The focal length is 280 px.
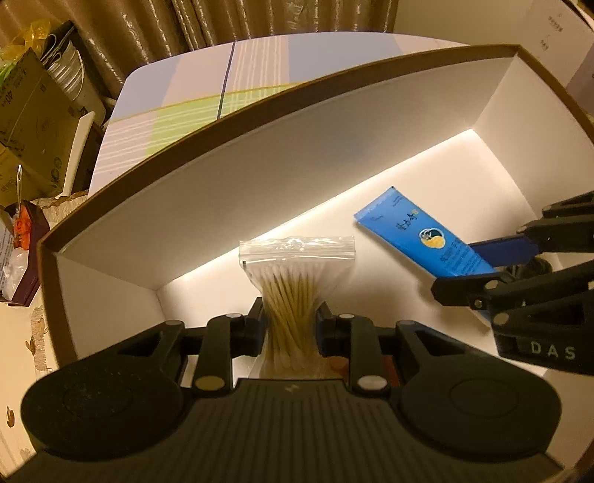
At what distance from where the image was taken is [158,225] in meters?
0.127

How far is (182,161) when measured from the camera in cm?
10.2

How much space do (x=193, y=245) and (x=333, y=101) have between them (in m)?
0.114

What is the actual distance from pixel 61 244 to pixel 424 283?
0.732 feet

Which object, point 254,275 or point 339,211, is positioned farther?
point 339,211

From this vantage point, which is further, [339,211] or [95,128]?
[95,128]

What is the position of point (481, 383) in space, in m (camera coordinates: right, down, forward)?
(0.046, 0.036, 0.048)

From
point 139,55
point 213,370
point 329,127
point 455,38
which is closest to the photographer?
point 213,370

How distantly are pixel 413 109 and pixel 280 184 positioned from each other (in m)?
0.097

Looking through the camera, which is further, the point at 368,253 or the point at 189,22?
the point at 189,22

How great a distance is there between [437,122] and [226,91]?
0.213 m

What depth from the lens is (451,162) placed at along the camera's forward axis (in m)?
0.217

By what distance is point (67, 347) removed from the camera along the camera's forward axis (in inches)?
3.02

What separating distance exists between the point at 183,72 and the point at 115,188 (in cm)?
27.5

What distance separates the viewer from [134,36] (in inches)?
31.30

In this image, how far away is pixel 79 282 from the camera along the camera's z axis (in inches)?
4.10

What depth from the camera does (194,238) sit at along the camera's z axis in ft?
0.517

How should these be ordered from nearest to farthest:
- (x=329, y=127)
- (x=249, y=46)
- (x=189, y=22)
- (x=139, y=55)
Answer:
(x=329, y=127), (x=249, y=46), (x=189, y=22), (x=139, y=55)

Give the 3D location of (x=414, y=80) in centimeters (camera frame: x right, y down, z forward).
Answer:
(6.7, -8.5, 12.3)

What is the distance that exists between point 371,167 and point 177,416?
0.633 ft

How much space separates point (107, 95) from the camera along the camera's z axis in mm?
1053

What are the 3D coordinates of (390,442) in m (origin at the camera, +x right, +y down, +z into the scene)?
(0.018, 0.039, 0.039)

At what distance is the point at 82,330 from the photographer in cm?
9.1
